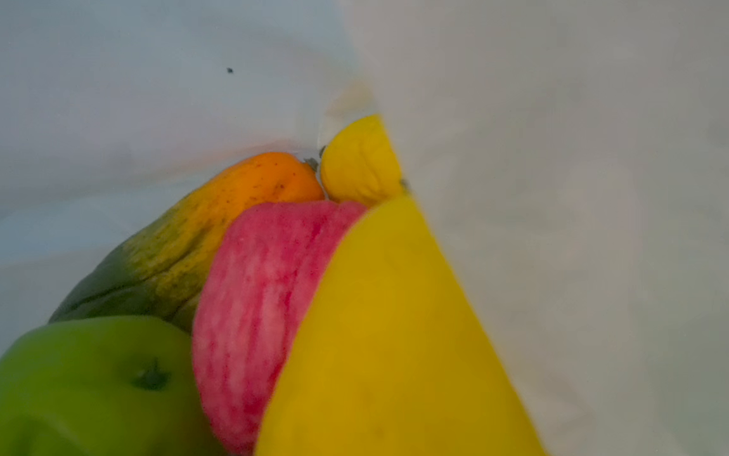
Is distance camera to the spot at pixel 203,355 smaller than 20 centimeters?
[1] No [2] Yes

2

How far is the spot at pixel 176,230 from where the picture was taken?
[1] 113.1 centimeters [2] 58.9 centimeters [3] 16.0 centimeters [4] 30.7 centimeters

3

In terms of distance from the camera, does the spot at pixel 272,452 exceed the spot at pixel 232,441?
[1] Yes [2] No

2

Measure how far the spot at pixel 203,355 and the spot at pixel 203,337 are from each other.

0.5 centimeters

From where this photo was taken, how far away is the spot at pixel 243,449?
[1] 5.2 centimeters [2] 10.7 centimeters [3] 7.4 centimeters

2

Depth reading at the spot at pixel 219,304?
[1] 7.8 centimeters [2] 3.6 centimeters [3] 5.3 centimeters [4] 11.4 centimeters

4

Please tell me the depth of the spot at pixel 203,337 as seen from the camera.
[1] 11.4 centimeters [2] 19.5 centimeters

1

